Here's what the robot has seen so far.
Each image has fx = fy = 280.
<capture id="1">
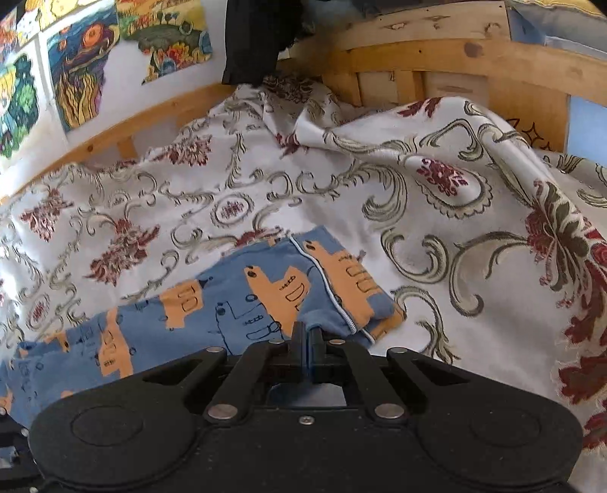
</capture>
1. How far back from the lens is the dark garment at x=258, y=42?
44.8 cm
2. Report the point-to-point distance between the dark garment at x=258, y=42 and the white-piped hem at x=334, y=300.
55.6 cm
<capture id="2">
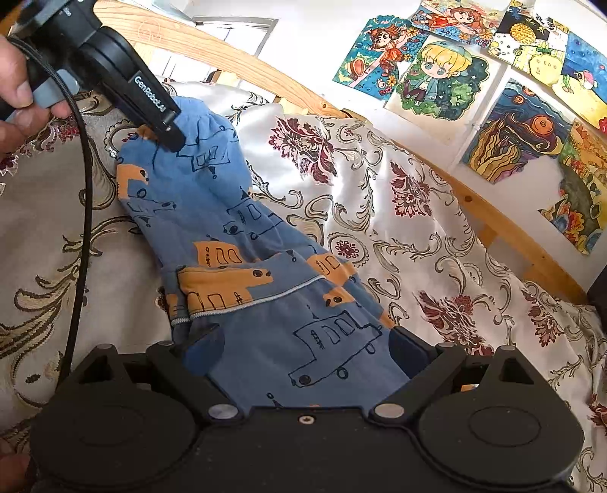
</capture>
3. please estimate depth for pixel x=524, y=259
63.6 cm
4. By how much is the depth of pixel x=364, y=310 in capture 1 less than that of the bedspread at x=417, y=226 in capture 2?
32.1 cm
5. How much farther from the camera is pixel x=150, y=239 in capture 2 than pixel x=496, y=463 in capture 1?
13.9 cm
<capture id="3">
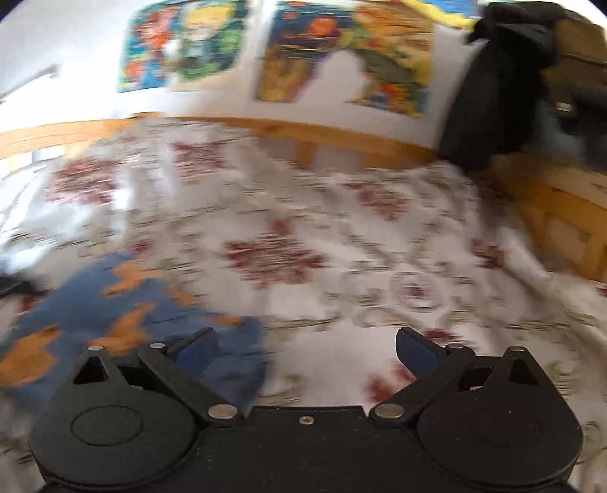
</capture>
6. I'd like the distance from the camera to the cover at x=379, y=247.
46.3 cm
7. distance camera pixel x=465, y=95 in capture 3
52.1 cm
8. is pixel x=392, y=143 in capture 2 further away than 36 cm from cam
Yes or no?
Yes
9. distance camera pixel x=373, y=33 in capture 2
80.2 cm
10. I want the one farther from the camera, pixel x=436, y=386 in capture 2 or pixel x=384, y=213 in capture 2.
Pixel x=384, y=213 in capture 2
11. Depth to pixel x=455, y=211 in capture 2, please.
57.4 cm
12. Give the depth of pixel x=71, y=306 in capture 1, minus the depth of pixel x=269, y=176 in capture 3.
-25.1 cm
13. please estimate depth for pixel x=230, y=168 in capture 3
56.5 cm
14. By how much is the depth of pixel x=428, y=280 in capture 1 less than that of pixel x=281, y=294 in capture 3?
11.1 cm
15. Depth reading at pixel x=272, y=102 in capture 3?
76.4 cm
